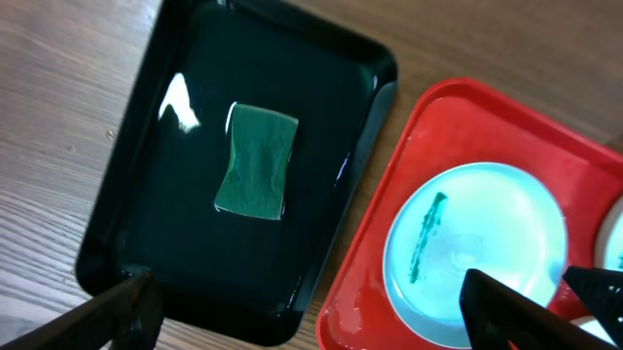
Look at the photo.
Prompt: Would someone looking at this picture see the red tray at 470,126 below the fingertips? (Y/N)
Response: N.

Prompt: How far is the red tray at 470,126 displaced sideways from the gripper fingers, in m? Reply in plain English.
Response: To line the gripper up with the red tray at 470,126, it needs to move 0.152 metres to the right.

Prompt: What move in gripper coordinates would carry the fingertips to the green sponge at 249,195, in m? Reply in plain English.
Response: Measured from the fingertips in the tool frame, the green sponge at 249,195 lies 0.051 metres to the left, 0.057 metres down and 0.156 metres forward.

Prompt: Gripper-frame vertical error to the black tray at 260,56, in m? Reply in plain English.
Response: The up/down offset of the black tray at 260,56 from the tool axis, in the gripper's own frame, is 0.045 metres up.

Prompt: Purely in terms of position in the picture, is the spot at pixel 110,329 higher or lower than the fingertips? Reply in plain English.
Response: In the picture, the spot at pixel 110,329 appears lower than the fingertips.

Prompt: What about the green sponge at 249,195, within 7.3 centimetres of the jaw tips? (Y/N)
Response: N

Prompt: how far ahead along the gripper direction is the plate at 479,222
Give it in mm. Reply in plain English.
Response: In the pointing direction, the distance still to close between the jaws and the plate at 479,222 is 190 millimetres.

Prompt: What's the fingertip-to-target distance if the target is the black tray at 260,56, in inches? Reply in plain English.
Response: Distance from the claw tips to the black tray at 260,56 is estimated at 9.1 inches.

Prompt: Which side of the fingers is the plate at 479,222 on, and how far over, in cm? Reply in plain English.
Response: Lining my fingers up with the plate at 479,222 takes a sideways move of 16.7 centimetres to the right.

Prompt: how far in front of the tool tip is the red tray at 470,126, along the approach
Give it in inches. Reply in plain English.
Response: The remaining forward travel before the fingers are even with the red tray at 470,126 is 8.7 inches.

